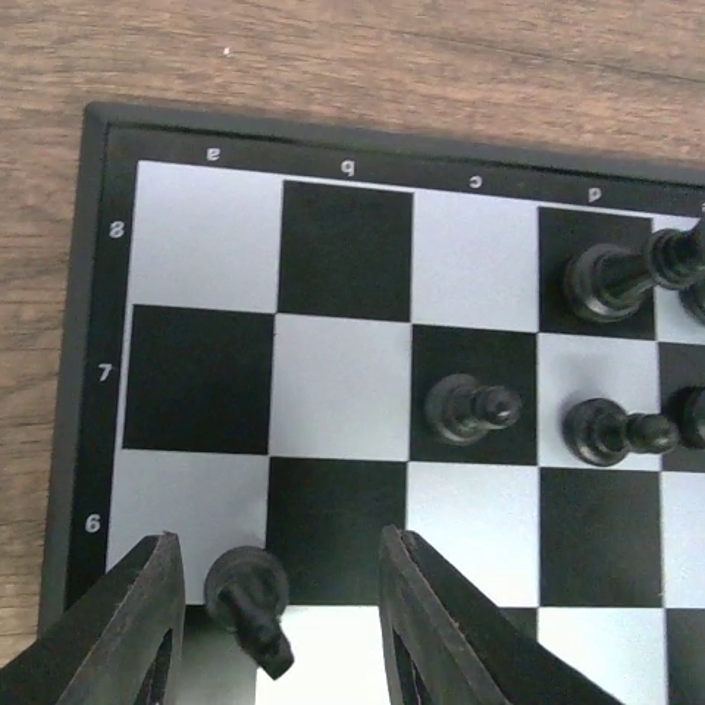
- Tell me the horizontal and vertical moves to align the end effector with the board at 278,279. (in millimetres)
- The move is 1 mm to the left and 32 mm up.
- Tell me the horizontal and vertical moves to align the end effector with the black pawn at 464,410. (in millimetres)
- The move is 39 mm to the right and 10 mm up.
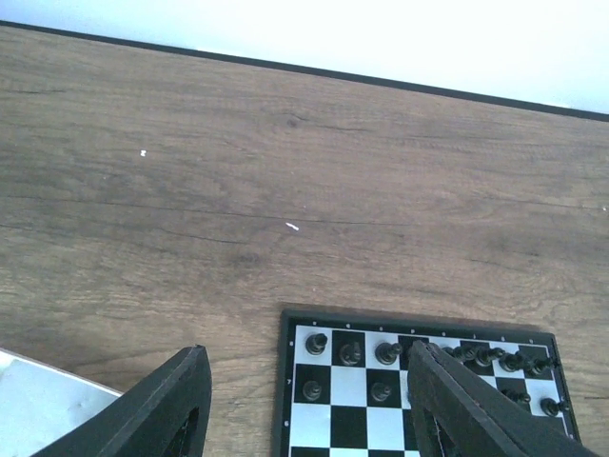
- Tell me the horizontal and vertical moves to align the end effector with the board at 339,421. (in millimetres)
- The move is 25 mm to the right and 201 mm down.
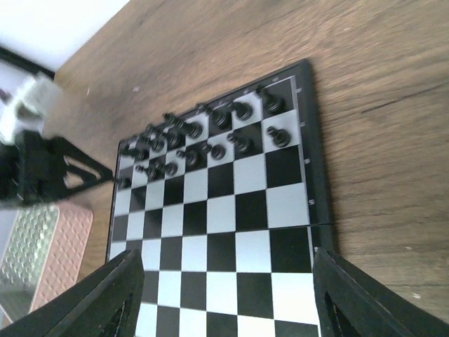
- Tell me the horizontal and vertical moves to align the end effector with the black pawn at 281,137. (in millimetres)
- The move is 43 mm to the right and 1 mm up.
